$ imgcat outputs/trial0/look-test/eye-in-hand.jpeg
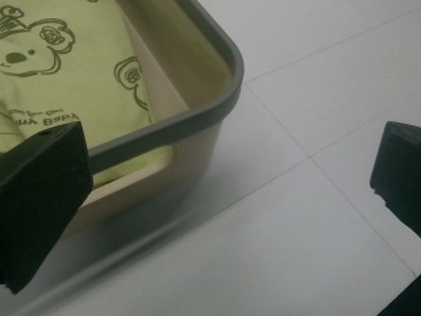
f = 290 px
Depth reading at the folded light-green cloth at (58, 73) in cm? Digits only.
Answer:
21.5
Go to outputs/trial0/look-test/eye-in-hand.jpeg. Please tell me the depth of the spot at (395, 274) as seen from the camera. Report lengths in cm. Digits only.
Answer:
18.9
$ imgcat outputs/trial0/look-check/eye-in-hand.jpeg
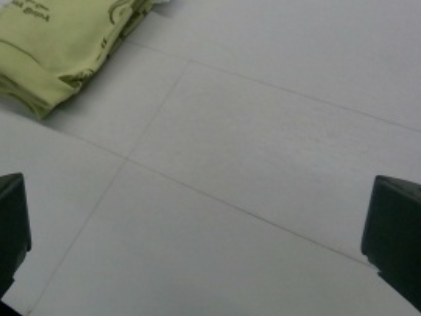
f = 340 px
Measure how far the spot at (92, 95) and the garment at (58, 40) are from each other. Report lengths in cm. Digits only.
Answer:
4.6
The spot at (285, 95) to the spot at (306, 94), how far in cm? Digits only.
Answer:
1.3
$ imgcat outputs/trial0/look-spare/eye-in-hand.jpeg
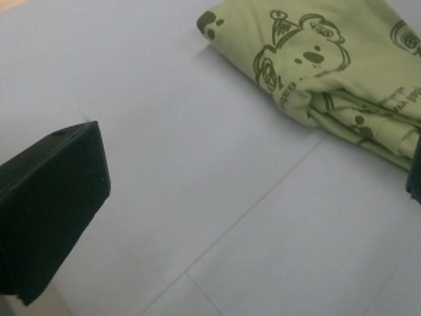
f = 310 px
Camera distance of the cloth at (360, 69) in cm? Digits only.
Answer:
22.1
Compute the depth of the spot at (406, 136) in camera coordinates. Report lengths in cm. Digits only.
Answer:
19.2
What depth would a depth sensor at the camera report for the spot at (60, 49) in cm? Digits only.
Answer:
28.0
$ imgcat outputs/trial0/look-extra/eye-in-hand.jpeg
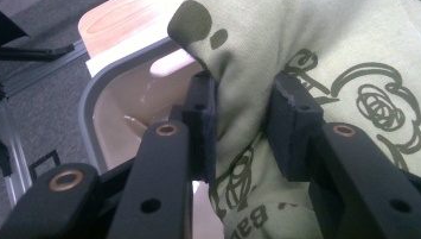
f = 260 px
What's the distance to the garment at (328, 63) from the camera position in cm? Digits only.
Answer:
10.1
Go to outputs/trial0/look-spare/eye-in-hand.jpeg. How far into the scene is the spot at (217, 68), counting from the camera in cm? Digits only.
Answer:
26.4
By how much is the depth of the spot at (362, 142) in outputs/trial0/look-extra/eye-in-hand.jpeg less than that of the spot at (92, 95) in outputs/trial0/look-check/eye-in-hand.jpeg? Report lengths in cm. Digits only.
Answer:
17.4
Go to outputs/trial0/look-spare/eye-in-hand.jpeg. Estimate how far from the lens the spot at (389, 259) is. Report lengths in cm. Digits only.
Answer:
18.4
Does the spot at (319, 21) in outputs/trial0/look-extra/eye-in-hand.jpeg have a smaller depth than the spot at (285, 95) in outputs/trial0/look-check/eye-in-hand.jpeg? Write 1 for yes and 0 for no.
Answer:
1
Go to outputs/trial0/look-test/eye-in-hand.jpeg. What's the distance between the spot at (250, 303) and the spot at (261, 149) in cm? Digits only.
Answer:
11.3
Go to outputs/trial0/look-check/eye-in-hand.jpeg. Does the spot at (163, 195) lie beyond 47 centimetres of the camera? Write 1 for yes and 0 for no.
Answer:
0
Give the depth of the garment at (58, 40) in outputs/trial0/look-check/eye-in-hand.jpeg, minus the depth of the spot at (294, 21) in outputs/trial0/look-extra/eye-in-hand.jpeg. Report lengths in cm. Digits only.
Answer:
13.9
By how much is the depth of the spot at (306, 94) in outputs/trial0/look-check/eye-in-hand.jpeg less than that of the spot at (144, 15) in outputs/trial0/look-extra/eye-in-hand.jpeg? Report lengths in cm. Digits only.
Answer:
10.3
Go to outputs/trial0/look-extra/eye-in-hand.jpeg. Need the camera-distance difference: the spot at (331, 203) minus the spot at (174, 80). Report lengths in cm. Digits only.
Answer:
-15.2
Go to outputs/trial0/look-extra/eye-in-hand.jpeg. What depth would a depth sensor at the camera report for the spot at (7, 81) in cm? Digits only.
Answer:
118.9
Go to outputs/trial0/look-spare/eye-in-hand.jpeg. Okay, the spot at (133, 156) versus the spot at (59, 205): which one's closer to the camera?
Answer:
spot at (59, 205)
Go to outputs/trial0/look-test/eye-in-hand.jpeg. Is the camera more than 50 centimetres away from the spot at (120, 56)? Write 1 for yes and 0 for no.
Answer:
0
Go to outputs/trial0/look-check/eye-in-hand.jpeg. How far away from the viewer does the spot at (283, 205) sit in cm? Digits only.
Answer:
20.3
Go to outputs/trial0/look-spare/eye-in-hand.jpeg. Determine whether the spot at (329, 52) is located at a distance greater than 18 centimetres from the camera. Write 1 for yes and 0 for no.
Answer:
1
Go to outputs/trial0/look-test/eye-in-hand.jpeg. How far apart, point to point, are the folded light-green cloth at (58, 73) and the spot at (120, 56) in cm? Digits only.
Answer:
4.8
